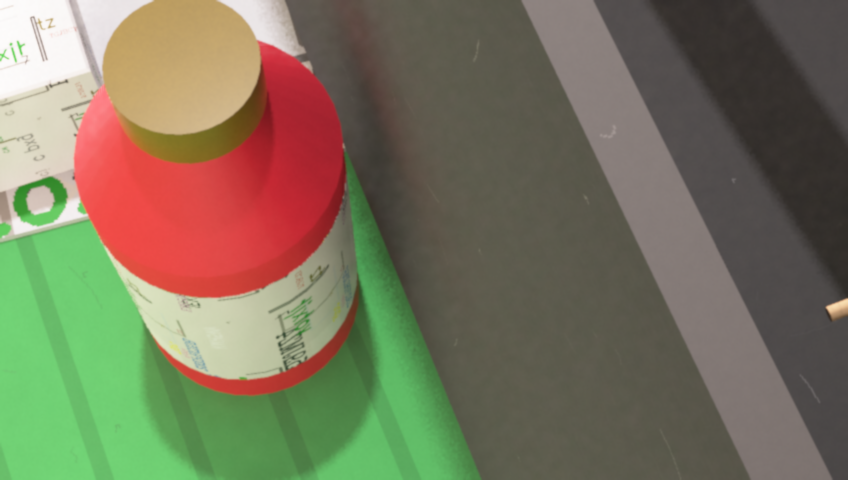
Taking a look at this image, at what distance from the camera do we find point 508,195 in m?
0.225

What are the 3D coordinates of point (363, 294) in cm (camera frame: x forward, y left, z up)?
(40.0, 1.6, -1.5)

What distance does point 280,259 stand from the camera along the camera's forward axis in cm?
31.1

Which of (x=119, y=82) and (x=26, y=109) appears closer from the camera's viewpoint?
(x=119, y=82)

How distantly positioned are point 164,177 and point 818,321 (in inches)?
7.36

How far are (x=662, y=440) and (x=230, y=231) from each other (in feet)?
0.448

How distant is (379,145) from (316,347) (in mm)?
60

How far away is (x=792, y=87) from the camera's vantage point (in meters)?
0.418

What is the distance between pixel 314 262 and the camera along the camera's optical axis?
328 millimetres

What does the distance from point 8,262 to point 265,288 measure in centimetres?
11.4

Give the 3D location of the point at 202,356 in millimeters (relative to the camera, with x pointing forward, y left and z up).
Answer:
(361, 54, -28)

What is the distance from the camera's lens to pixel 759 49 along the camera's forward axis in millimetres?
422

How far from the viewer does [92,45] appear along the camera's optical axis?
0.426 metres

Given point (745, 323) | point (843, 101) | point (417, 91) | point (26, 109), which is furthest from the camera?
point (843, 101)

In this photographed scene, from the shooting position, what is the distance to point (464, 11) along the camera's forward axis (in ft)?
0.689

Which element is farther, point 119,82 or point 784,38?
point 784,38

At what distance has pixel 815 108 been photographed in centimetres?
41.5

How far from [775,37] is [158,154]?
0.684ft

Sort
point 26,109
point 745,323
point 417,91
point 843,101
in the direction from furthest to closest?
1. point 843,101
2. point 26,109
3. point 417,91
4. point 745,323

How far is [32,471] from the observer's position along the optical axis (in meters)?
0.382

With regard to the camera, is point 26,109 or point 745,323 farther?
point 26,109

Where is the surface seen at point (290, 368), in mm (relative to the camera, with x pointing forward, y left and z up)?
(377, 34, -33)

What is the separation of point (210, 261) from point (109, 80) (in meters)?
0.045
